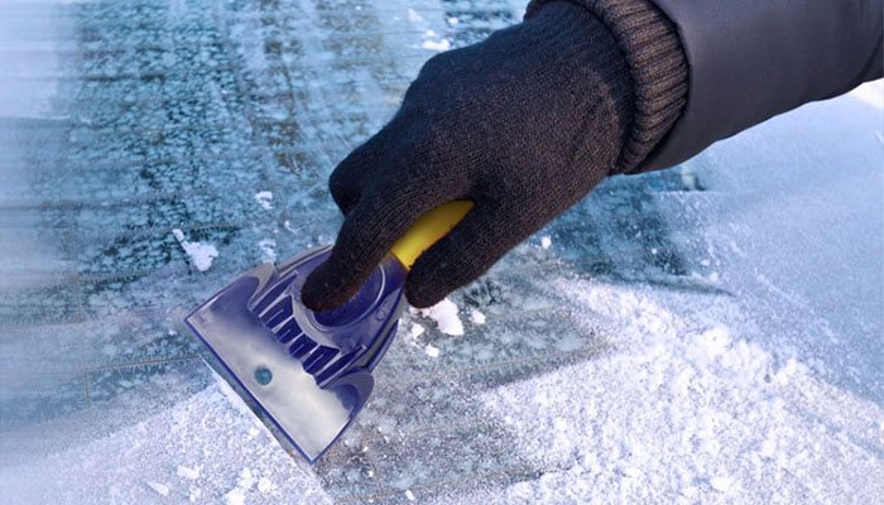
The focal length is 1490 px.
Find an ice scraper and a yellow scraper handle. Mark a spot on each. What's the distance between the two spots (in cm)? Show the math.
Ice scraper: pixel (307, 340), depth ≈ 79.8 cm
Yellow scraper handle: pixel (430, 230), depth ≈ 75.4 cm
Difference across the image ≈ 8.8 cm
Depth difference = 79.8 - 75.4 = 4.4 cm
Distance = sqrt(difference across the image^2 + depth difference^2) = sqrt(8.8^2 + 4.4^2) = 9.8 cm
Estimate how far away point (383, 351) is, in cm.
80.7
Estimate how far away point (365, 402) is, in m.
0.795
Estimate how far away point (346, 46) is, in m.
1.051
